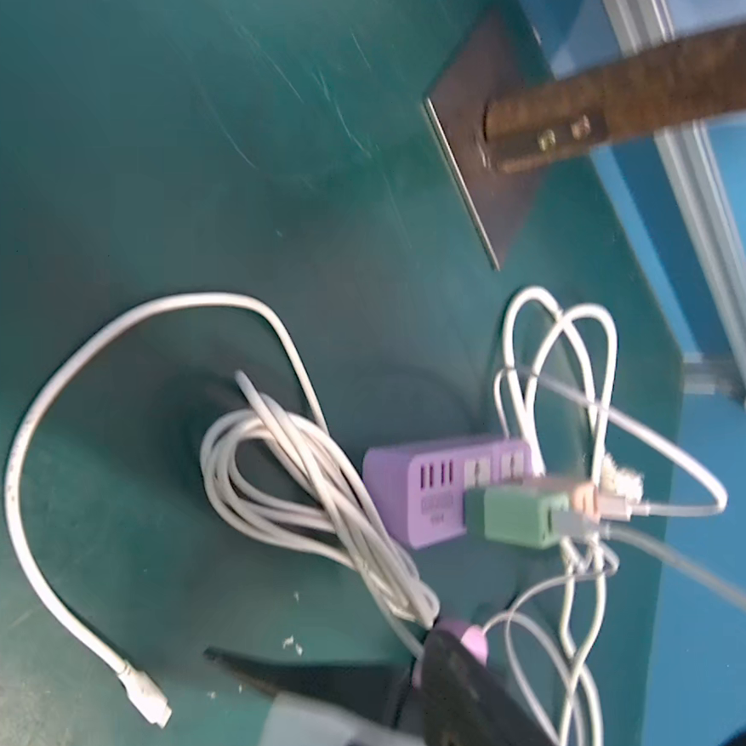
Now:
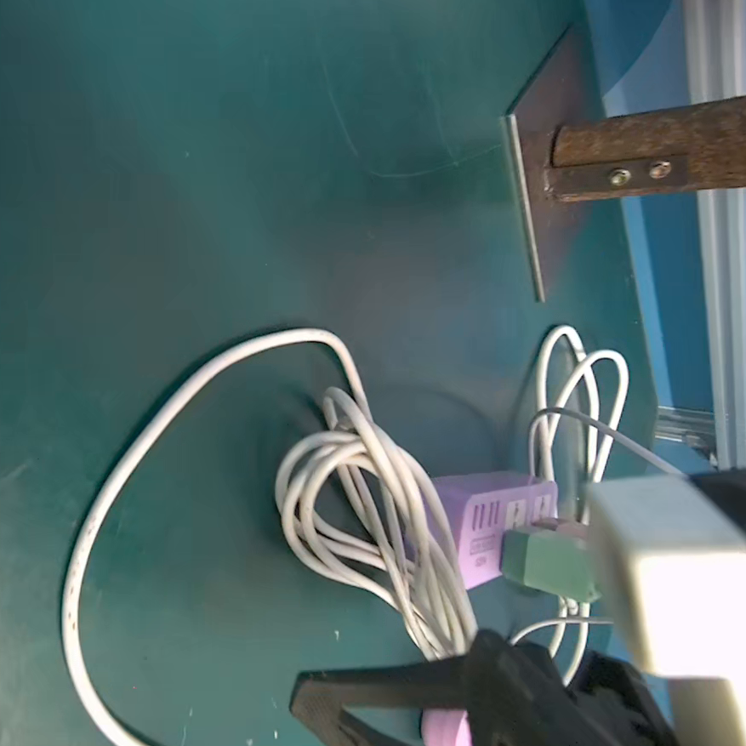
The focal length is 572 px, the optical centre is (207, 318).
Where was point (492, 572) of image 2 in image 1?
[454, 529]
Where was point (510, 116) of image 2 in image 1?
[427, 101]
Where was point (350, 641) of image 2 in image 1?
[313, 600]
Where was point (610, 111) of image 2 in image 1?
[555, 74]
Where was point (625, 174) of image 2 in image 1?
[551, 137]
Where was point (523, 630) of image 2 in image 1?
[528, 591]
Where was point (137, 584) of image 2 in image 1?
[74, 554]
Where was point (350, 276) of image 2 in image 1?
[262, 271]
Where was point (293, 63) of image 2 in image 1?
[173, 97]
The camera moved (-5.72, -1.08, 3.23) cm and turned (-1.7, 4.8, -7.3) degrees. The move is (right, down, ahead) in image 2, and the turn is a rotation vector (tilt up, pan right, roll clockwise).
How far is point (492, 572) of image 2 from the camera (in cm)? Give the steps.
In image 1: (454, 529)
Lens distortion: small, but non-square pixels can throw off triangulation
Depth by eye ≈ 32.2 cm
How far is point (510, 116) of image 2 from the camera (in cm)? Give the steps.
In image 1: (427, 101)
Lens distortion: small, but non-square pixels can throw off triangulation
Depth by eye ≈ 35.6 cm
